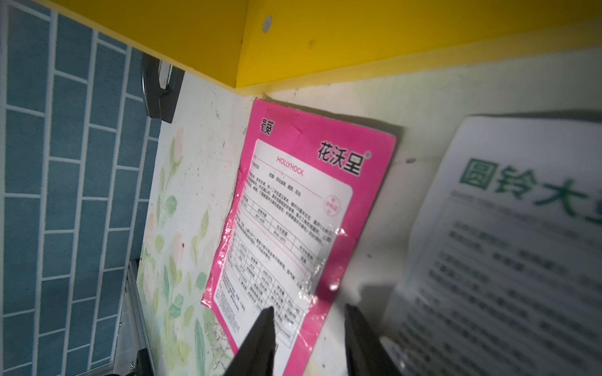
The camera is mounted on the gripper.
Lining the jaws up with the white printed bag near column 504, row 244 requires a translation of 6.1 cm to the right and 4.7 cm up.
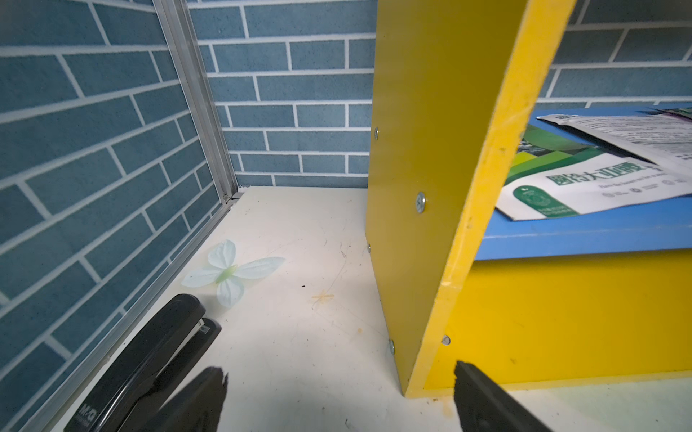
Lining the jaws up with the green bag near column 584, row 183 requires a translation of 12.4 cm to the right and 5.4 cm up.
